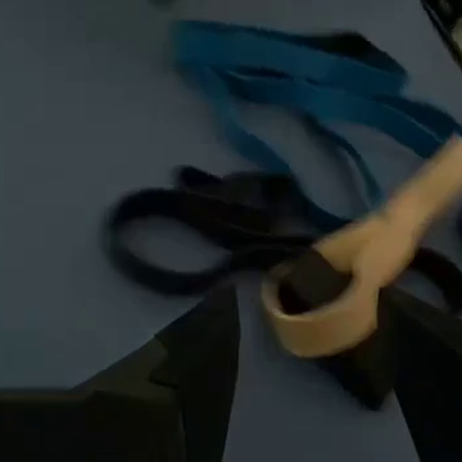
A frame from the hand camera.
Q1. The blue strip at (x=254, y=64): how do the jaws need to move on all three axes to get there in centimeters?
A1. 2.1 centimeters left / 6.6 centimeters up / 15.0 centimeters forward.

